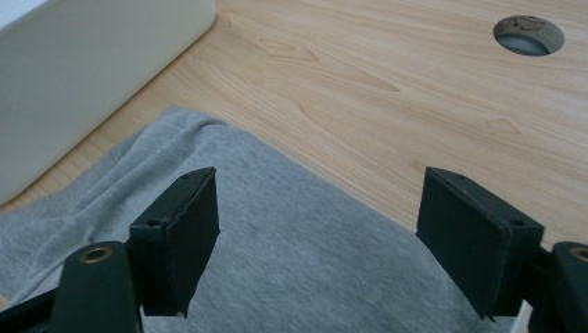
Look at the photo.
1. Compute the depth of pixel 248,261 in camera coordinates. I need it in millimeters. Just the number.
137
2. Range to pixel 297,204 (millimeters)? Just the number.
153
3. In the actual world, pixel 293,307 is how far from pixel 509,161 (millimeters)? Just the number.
163
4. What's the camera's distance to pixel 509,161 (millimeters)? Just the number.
189
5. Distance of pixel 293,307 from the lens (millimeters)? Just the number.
126
